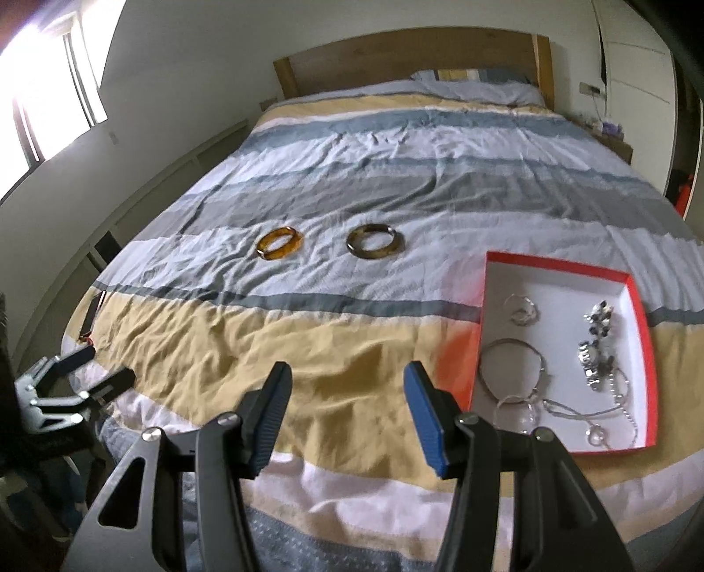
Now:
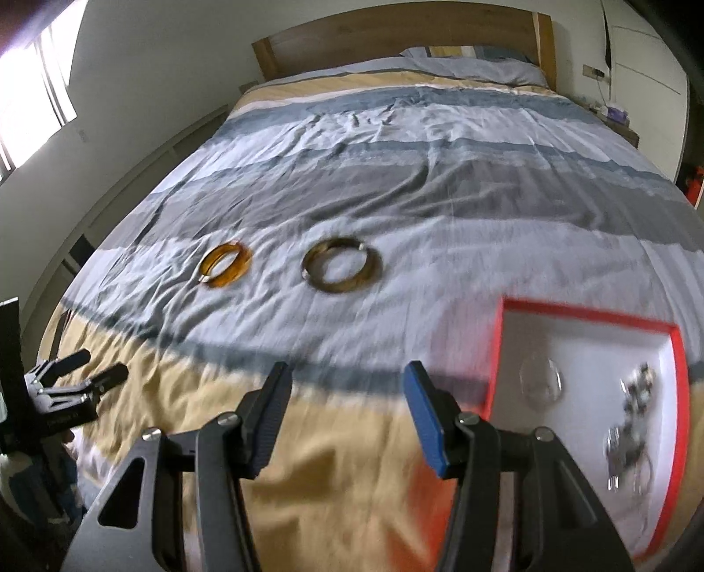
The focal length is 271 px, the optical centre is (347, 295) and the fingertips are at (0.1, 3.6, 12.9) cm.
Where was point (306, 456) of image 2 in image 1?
[361, 351]
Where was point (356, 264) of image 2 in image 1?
[386, 241]
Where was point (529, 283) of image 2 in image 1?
[509, 251]
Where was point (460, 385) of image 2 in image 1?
[463, 309]
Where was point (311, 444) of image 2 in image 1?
[364, 345]
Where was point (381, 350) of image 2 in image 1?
[408, 290]
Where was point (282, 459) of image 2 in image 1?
[342, 357]
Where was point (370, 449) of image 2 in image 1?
[406, 343]
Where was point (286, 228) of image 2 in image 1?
[330, 218]
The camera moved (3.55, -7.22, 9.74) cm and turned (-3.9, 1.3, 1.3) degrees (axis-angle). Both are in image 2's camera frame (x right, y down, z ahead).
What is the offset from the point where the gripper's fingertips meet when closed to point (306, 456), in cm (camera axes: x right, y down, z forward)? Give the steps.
Same point in image 1: (361, 351)
Lens distortion: too large to triangulate
Depth by eye ~ 16.3 cm
Right of the camera ~ -2.9 cm
Down from the camera ~ 11.3 cm
Offset = (right, down, depth) - fingertips = (-2.9, 11.3, 16.3) - (0.1, 3.6, 12.9) = (-3.0, 7.7, 3.4) cm
Between the fingers? no
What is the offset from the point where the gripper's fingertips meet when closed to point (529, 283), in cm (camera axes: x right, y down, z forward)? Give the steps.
Same point in image 1: (509, 251)
Lens distortion: too large to triangulate
Depth by eye ~ 20.9 cm
Right of the camera ~ 16.7 cm
Down from the camera ~ -1.1 cm
Offset = (right, down, depth) - fingertips = (16.7, -1.1, 20.9) - (0.1, 3.6, 12.9) = (16.6, -4.7, 8.0) cm
Between the fingers? no
